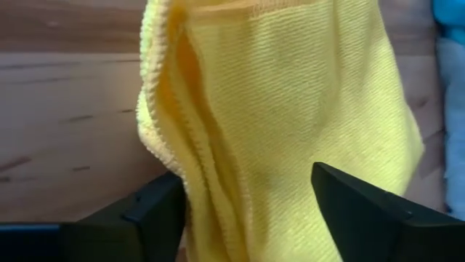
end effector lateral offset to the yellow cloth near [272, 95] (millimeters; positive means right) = 10
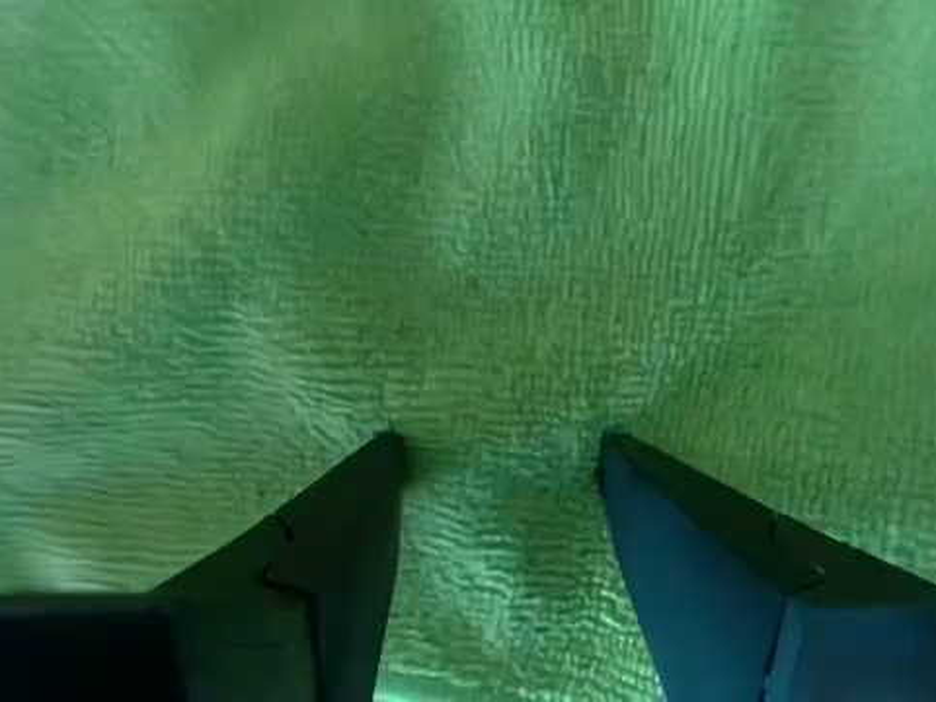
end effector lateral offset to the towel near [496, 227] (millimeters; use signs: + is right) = -3
